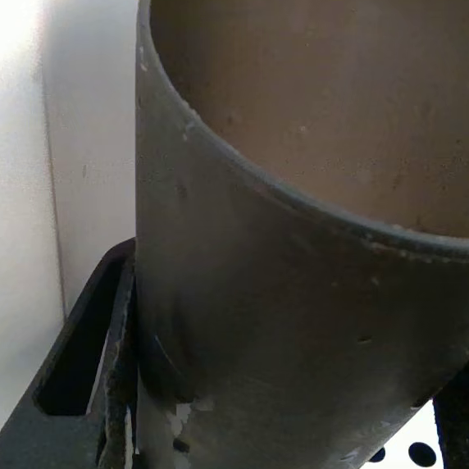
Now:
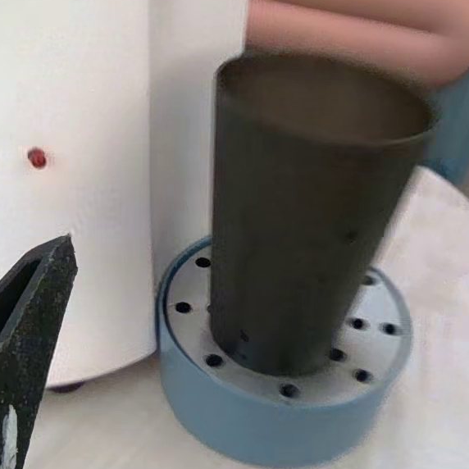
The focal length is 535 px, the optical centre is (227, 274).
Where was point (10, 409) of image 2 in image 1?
on the gripper
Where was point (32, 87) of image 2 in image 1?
out of view
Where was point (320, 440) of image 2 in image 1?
out of view
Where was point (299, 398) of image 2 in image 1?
out of view
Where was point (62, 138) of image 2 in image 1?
out of view
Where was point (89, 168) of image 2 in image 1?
out of view
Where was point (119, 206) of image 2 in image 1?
out of view
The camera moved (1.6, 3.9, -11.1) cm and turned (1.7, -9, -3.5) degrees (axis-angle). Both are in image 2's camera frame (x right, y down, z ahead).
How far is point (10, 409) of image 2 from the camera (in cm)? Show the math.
Match in image 1: it moves with the camera, so can't triangulate
Depth ~ 9.1 cm
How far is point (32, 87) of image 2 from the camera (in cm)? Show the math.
Match in image 1: out of view, so can't triangulate
Depth ~ 16.3 cm
